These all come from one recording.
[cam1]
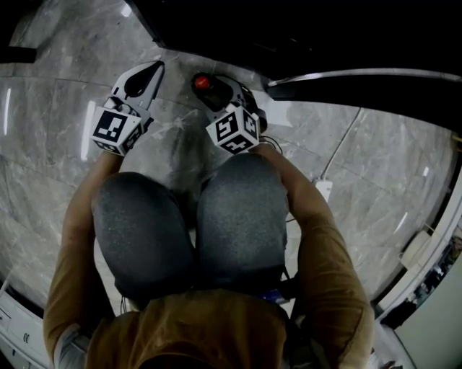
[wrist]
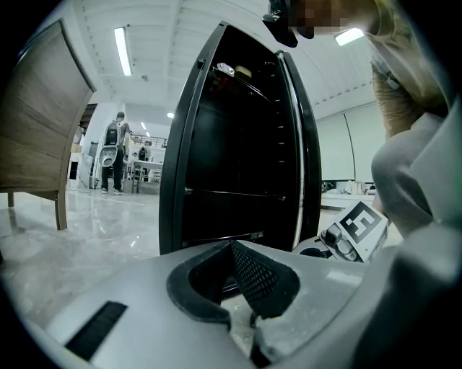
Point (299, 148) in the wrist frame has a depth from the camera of 13.0 inches.
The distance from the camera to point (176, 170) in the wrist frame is 5.9 inches.
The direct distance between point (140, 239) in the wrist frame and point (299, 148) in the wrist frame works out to 32.5 inches.
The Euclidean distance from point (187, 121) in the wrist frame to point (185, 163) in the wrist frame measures 2.8 inches.
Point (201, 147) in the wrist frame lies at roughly 18.3 inches from the camera.
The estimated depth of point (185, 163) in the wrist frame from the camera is 6.2 inches.
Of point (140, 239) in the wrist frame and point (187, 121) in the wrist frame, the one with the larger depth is point (140, 239) in the wrist frame.
